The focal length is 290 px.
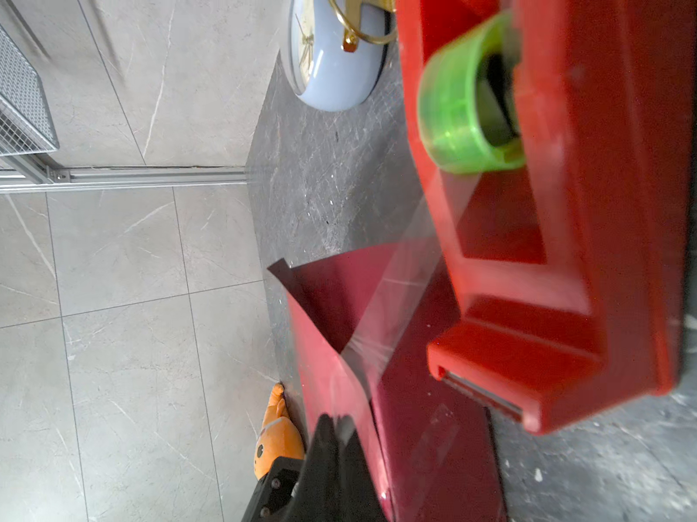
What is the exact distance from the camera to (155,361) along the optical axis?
2.238ft

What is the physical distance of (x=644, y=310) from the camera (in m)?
0.09

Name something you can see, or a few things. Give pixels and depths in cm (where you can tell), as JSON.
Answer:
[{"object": "green roll", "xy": [463, 103], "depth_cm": 8.2}, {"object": "clear tape strip", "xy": [394, 290]}]

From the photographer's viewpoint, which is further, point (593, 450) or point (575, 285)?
point (593, 450)

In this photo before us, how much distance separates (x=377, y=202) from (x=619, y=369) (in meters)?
0.19

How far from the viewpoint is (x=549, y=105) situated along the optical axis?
0.233 feet

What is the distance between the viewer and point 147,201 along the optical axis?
715mm

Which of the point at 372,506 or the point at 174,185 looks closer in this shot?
the point at 372,506

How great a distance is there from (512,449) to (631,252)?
135 millimetres

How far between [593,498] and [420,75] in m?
0.18

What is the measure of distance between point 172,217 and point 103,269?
188mm

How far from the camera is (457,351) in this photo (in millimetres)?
107

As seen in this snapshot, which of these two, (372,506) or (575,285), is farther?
(575,285)

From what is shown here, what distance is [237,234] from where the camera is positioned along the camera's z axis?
800mm

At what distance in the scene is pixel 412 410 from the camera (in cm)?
15.0

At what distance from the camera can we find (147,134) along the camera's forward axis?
57.3cm

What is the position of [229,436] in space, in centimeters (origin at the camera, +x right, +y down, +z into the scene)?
(-30.4, 42.0, 73.4)

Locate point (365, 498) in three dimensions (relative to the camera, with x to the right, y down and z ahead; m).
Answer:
(0.004, 0.047, 0.062)
